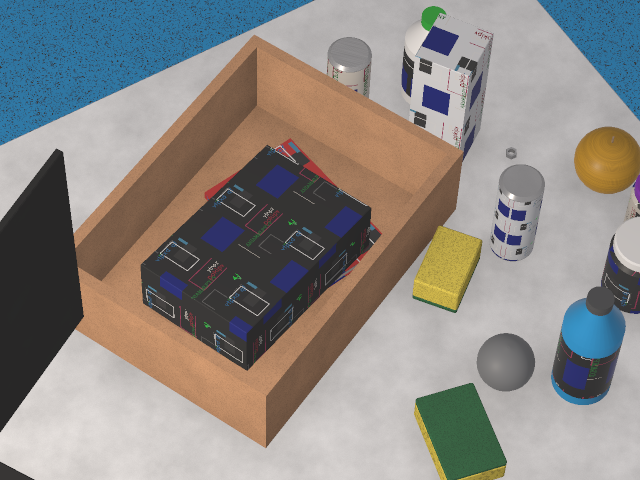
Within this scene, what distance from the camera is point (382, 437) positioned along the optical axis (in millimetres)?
2511

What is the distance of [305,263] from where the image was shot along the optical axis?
250.6cm

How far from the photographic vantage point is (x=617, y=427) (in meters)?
2.525

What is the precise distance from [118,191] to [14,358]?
0.324 meters

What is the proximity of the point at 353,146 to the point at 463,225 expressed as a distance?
6.51 inches

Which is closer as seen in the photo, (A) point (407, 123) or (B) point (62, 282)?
(B) point (62, 282)

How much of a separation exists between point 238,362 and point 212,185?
283 millimetres

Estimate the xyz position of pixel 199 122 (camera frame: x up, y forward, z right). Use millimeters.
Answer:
(139, 2627, -143)

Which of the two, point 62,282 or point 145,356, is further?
point 145,356

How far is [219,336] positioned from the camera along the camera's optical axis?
8.167 ft

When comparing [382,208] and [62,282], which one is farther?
[382,208]

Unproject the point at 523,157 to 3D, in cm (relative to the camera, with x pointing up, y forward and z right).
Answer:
(10.2, 273.0, 25.1)

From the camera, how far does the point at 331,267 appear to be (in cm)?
255.3

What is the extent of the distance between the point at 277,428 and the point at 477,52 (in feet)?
1.622

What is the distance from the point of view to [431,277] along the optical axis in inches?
101.70

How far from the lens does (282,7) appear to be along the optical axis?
4.013 meters

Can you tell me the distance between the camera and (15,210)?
83.59 inches
